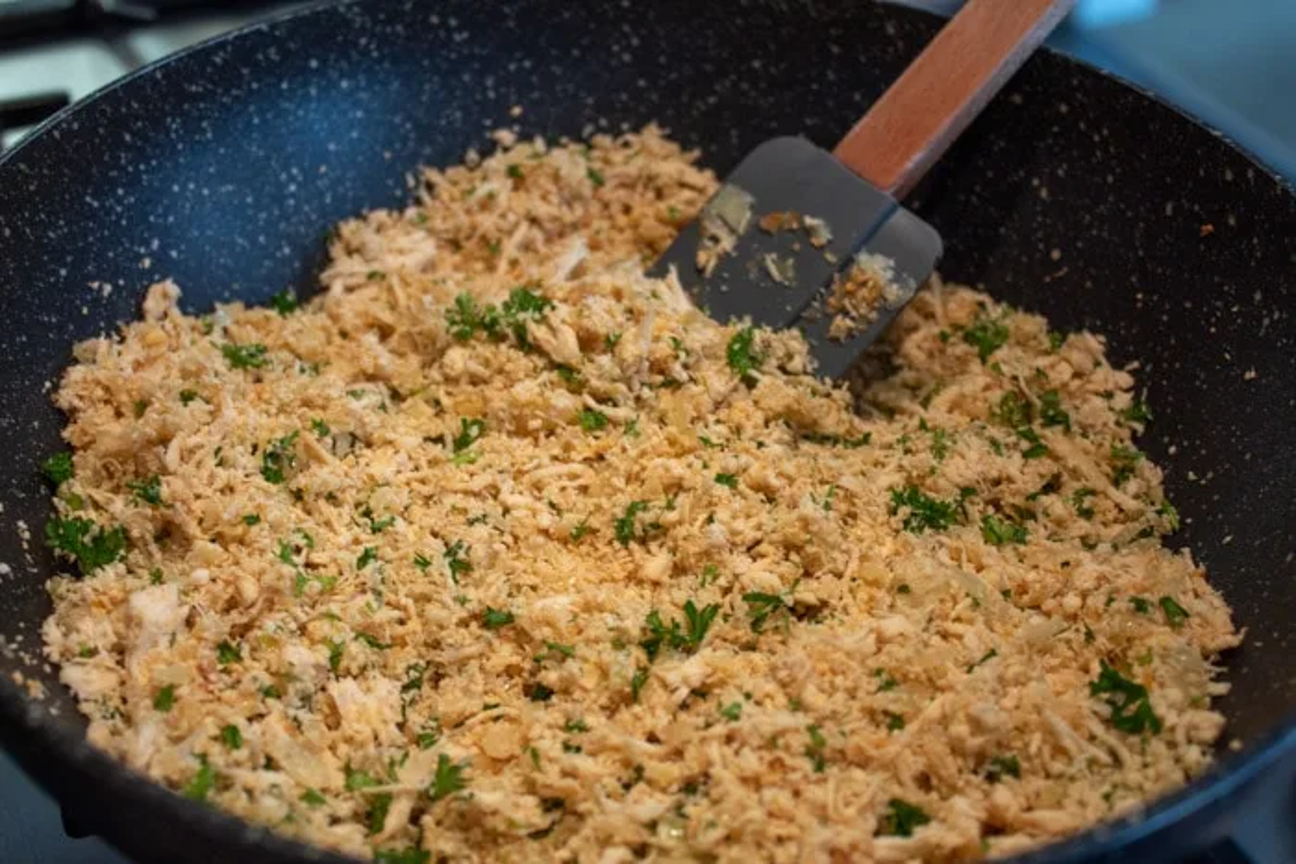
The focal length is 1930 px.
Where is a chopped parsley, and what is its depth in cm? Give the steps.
Pixel: (86, 543)
Edge pixels: (45, 531), (124, 550)
Size in pixels = √((124 − 45)² + (550 − 531)²) = 81 px
Real size ≈ 1.9 cm
Depth = focal length × real size ÷ size in pixels = 1930 × 1.9 ÷ 81 = 45.3 cm
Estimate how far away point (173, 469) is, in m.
0.46
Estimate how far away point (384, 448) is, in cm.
47.8
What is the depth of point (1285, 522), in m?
0.45
